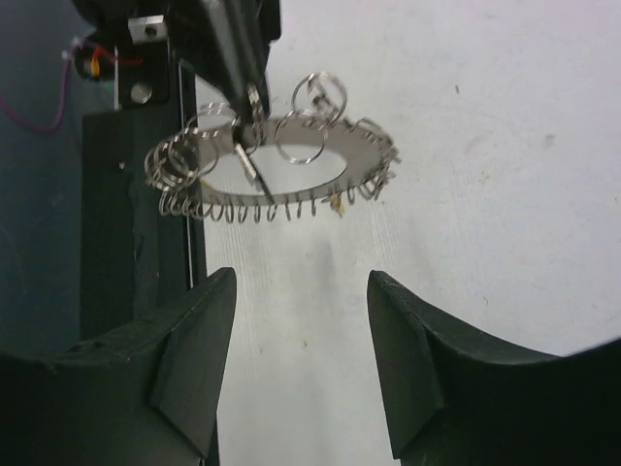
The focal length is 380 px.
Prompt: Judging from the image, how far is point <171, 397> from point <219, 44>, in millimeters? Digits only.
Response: 129

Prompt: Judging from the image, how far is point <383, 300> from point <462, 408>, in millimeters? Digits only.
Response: 58

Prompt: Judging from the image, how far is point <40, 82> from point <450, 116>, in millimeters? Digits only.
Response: 575

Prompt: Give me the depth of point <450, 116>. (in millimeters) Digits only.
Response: 487

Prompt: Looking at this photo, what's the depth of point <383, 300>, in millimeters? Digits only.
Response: 119

